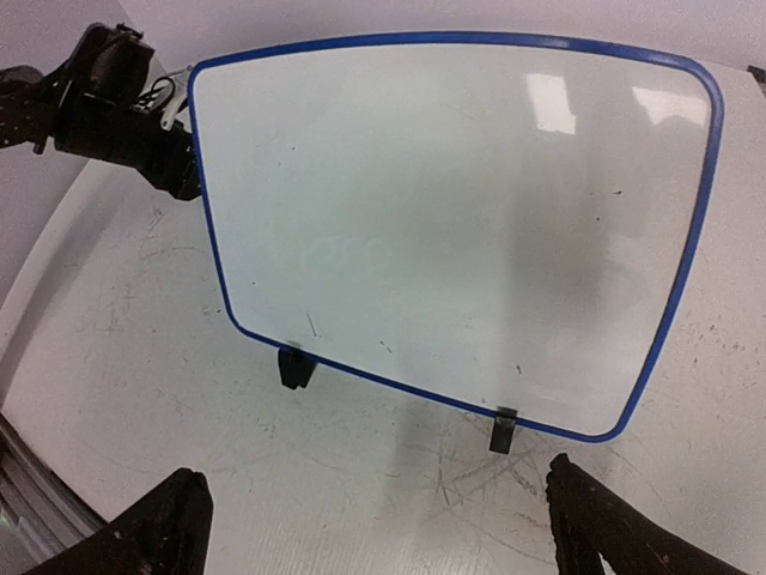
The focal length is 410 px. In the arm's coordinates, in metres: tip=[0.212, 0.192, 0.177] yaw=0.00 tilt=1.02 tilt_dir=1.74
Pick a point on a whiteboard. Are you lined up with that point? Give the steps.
Whiteboard: at (459, 216)
Spot straight below the gripper: (449, 501)
Error right in the image ≈ 0.026 m
Error up in the image ≈ 0.126 m
Image right, in the arm's axes = (cos(yaw), sin(yaw)) = (cos(0.00), sin(0.00)) = (1.000, 0.000)
Image up, in the arm's axes = (-sin(yaw), cos(yaw)) = (0.000, 1.000)
Move = error right × image right + error up × image up = 0.026 × (1.000, 0.000) + 0.126 × (0.000, 1.000) = (0.026, 0.126) m
New position = tip + move = (0.212, 0.192) + (0.026, 0.126) = (0.238, 0.318) m
Length of the move = √(0.026² + 0.126²) = 0.129 m
Lined up (within 0.02 m)? 0.129 ≥ 0.02, so no
